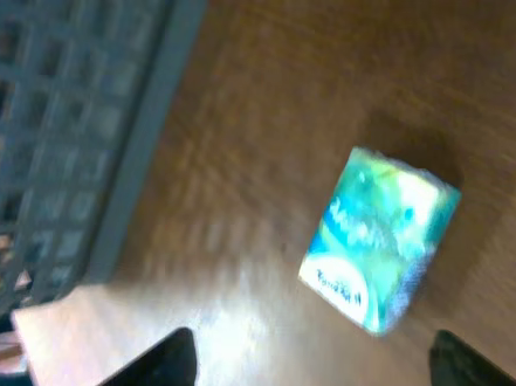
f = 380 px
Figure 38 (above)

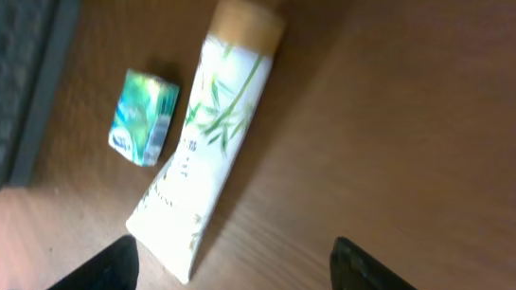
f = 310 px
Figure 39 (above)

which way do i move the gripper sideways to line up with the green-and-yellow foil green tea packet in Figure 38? right
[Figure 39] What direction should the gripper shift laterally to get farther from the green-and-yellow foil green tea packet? right
